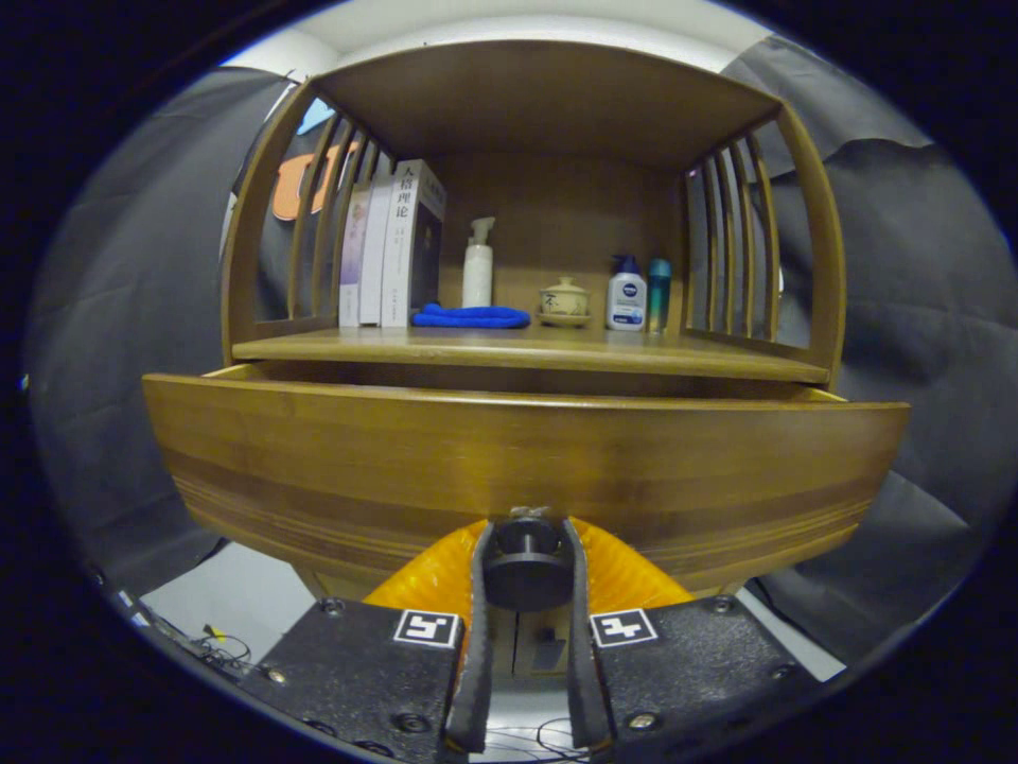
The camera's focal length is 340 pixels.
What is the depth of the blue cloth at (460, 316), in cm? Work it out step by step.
Physical span ≈ 14.5 cm
Edges: (415, 315), (529, 318)
Apparent span = sqrt((529 - 415)^2 + (318 - 315)^2) = 114 px
Depth = focal length * physical span / apparent span = 340 * 14.5 / 114 = 43.2 cm
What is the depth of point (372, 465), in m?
0.134
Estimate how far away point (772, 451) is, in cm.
13.9
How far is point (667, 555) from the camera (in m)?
0.152
